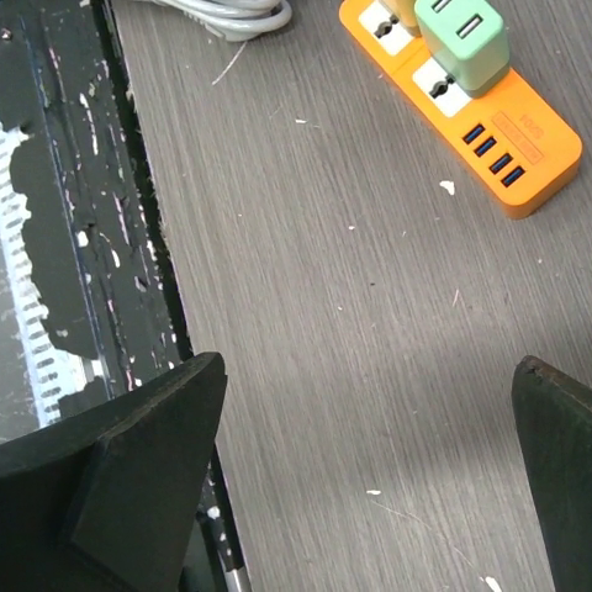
Is the orange power strip at (517, 144) leftwards compared to the claw? Reply YES or NO.
=> NO
Am I, at my fingertips, closer than 300 millimeters to the teal plug at (463, 24)? Reply YES or NO.
=> YES
What's the forward offset of the orange power strip at (517, 144) from the fingertips along the tool axis? Roughly is fine.
=> 154 millimeters
